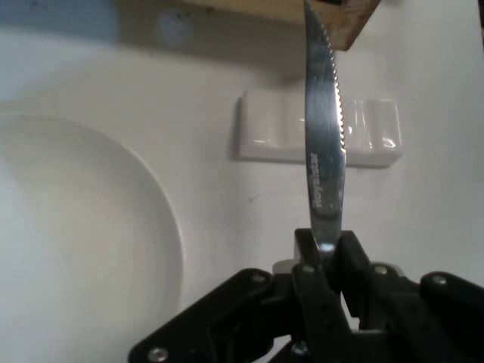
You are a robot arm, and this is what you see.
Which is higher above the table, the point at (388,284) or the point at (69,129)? The point at (388,284) is higher.
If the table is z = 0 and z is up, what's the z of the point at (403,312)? It's 17.8 cm up.
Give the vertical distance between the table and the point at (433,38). It's 0.0 cm up.
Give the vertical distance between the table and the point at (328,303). It's 17.1 cm up.
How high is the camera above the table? The camera is at 28.5 cm.
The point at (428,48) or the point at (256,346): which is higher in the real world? The point at (256,346) is higher.
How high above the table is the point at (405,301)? Its height is 17.3 cm.
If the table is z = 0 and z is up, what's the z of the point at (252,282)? Its height is 15.0 cm.
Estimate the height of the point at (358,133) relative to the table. It's 1.9 cm up.
